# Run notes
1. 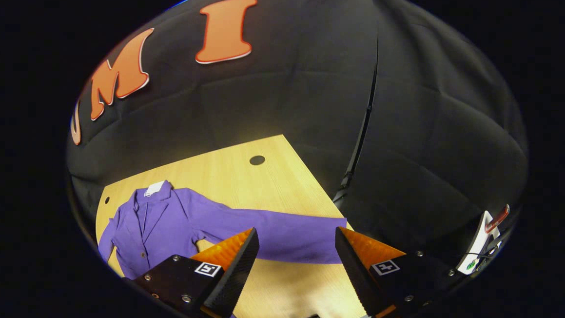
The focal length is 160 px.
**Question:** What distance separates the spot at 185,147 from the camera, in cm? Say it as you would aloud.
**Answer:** fifty-four centimetres

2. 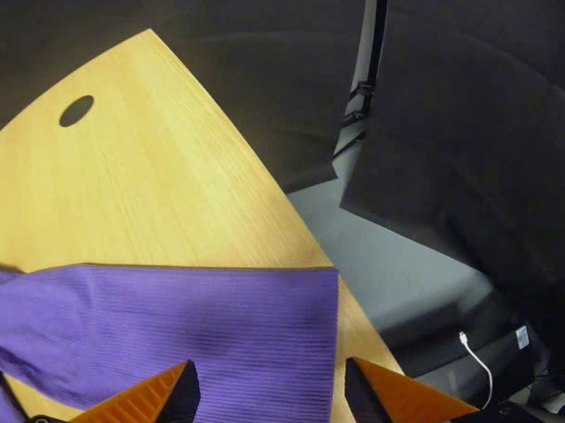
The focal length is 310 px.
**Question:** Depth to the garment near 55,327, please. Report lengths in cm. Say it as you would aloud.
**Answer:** eighteen centimetres

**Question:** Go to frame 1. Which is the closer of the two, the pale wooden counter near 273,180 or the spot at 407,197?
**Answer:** the pale wooden counter near 273,180

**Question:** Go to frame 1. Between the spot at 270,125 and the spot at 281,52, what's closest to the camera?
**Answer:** the spot at 281,52

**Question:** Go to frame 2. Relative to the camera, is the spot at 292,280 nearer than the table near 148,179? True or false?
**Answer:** true

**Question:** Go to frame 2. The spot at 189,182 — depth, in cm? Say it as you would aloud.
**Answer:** twenty-three centimetres

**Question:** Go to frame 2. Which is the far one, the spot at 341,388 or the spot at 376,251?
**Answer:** the spot at 376,251

